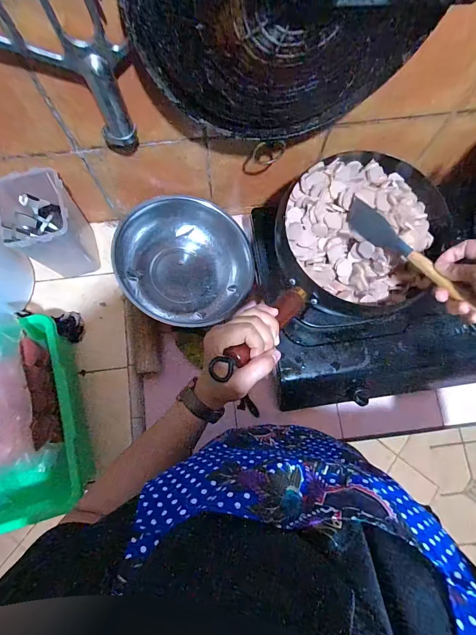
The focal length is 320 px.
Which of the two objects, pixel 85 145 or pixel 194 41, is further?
pixel 85 145

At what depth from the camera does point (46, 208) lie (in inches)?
20.53

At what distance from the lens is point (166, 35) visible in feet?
1.097

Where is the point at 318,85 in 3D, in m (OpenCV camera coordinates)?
(0.099, -0.285, 0.410)

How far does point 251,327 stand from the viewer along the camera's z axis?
34.2 cm

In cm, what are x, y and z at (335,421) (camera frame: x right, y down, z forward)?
(19.6, 21.1, 65.2)

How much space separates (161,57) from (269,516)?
452mm

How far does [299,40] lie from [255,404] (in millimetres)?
552

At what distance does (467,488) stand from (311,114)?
183.3 cm

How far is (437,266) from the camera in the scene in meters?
0.410

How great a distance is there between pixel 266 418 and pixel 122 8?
0.621 m

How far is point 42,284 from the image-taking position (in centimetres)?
67.7

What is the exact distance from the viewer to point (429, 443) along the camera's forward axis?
1.472 metres

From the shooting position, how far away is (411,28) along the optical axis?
0.365 m

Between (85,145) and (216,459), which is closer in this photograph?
(216,459)

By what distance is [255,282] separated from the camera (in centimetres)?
64.4

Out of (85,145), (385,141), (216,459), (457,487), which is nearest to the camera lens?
(216,459)

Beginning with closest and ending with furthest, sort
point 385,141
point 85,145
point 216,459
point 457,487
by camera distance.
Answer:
point 216,459 < point 85,145 < point 385,141 < point 457,487

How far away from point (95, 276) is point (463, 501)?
1.891 m

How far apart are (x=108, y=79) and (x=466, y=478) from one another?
194.1 centimetres

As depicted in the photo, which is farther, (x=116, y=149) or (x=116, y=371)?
(x=116, y=371)

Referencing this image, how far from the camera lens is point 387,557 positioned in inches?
7.77

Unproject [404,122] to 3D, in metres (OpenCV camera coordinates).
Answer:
(0.276, -0.323, 0.557)
